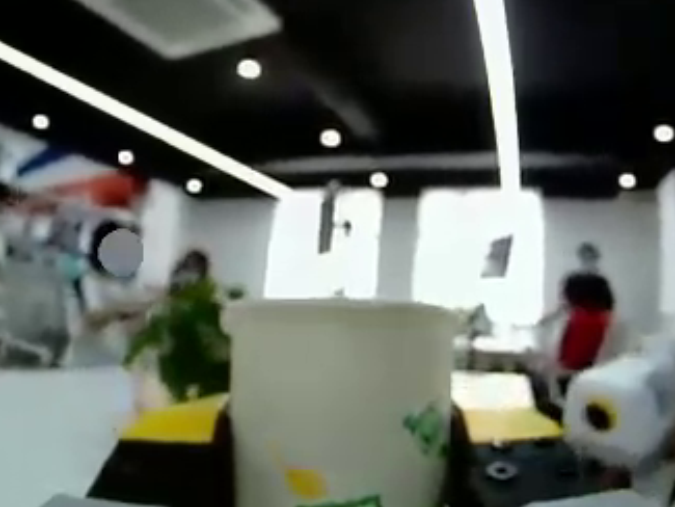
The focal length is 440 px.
* **the spot at pixel column 553, row 235 range from camera:** 505 cm
* **the spot at pixel column 11, row 206 z-depth:** 413 cm
* **distance between the spot at pixel column 11, row 206 and the spot at pixel column 327, row 325:** 557 cm
